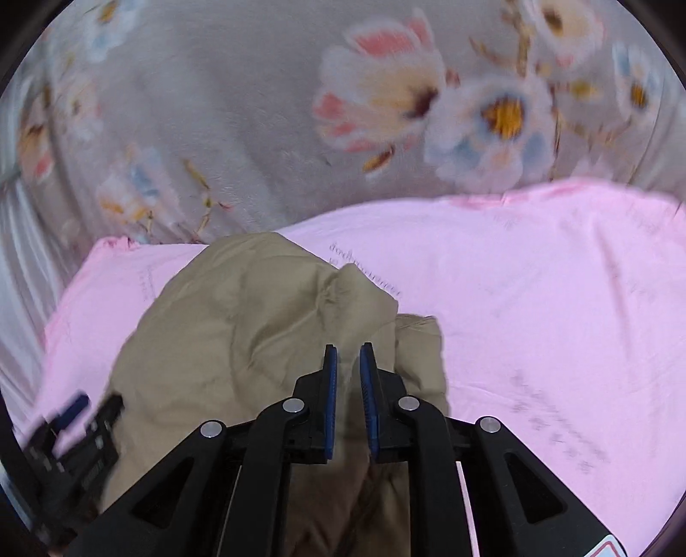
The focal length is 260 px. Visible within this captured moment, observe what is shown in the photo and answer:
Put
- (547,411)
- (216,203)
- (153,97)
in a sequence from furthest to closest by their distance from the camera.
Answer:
(216,203) → (153,97) → (547,411)

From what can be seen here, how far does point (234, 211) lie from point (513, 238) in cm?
41.0

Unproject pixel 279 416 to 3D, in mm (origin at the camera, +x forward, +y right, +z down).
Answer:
(69, -19, 37)

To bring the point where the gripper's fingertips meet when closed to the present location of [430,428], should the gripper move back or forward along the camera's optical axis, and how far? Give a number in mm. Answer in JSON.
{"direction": "back", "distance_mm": 66}

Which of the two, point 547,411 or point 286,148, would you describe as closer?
point 547,411

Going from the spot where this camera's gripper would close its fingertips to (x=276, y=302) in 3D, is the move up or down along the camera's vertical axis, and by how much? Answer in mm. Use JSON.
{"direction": "up", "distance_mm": 27}

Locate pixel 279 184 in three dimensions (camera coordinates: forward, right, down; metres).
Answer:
(0.374, -0.099, -0.155)

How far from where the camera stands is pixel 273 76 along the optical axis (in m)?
0.243

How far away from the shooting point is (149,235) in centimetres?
41.9

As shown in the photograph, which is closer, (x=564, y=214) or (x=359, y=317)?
(x=359, y=317)

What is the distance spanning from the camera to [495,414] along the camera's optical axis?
5.20 inches

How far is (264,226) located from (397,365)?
14.70 inches

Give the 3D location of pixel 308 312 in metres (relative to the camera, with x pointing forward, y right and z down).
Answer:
(0.157, -0.021, 0.015)

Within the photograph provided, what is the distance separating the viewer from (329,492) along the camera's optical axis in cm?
8.4

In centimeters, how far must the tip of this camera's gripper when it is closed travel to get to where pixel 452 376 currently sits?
8.1

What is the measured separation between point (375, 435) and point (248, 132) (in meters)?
0.376

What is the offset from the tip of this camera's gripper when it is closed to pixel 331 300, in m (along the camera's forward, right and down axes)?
(0.027, -0.009, -0.029)

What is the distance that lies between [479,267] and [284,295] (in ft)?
0.555

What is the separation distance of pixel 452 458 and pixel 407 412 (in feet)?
0.070

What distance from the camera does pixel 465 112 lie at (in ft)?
0.880

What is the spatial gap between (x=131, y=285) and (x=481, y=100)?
563mm

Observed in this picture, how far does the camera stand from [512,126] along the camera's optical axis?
267 millimetres

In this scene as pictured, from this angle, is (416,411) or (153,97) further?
(153,97)

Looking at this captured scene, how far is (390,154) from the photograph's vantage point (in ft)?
1.088

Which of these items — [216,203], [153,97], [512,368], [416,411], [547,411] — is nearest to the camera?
[416,411]

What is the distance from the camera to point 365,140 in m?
0.318

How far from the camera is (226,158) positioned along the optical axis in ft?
1.100
